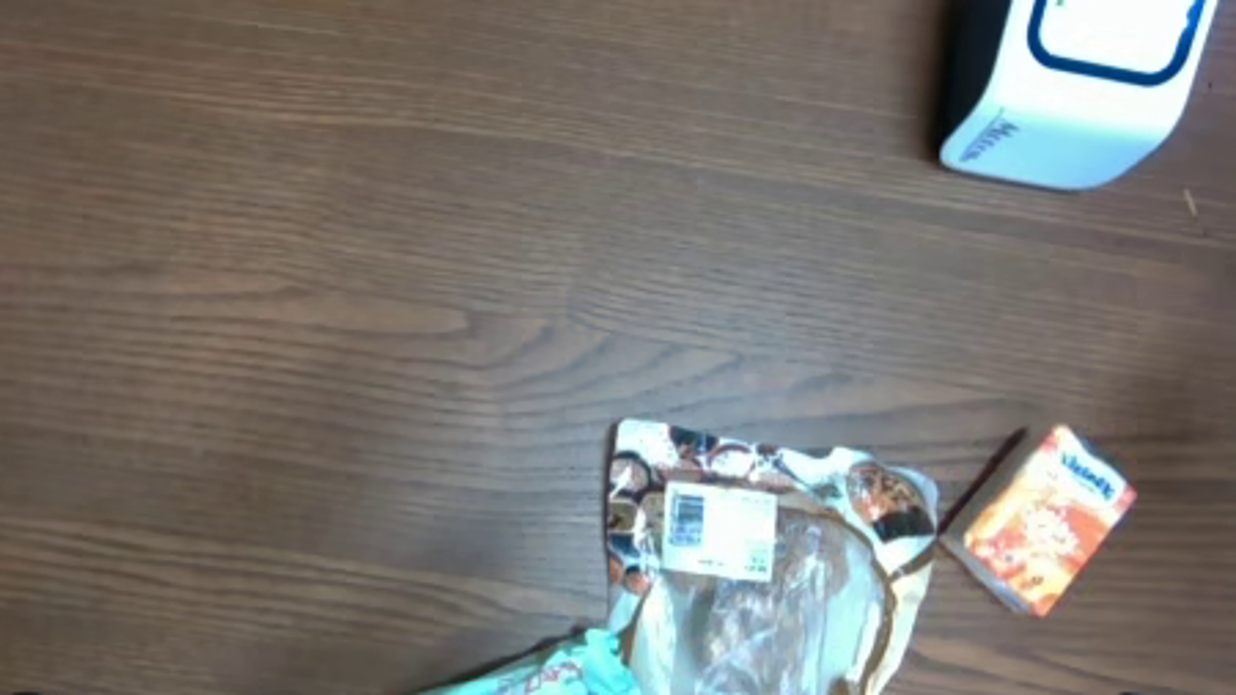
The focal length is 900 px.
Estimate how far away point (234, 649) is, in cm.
40.0
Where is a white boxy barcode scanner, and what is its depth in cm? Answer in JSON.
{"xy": [1080, 39], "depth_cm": 38.3}
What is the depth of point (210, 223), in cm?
41.9
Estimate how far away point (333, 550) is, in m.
0.408
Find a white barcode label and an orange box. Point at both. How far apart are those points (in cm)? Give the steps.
White barcode label: at (721, 531), depth: about 39.8 cm
Orange box: at (1025, 534), depth: about 40.2 cm
Gap across the image: about 14.0 cm
Depth gap = 40.2 - 39.8 = 0.4 cm
Distance = sqrt(gap across the image^2 + depth gap^2) = sqrt(14.0^2 + 0.4^2) = 14.0 cm
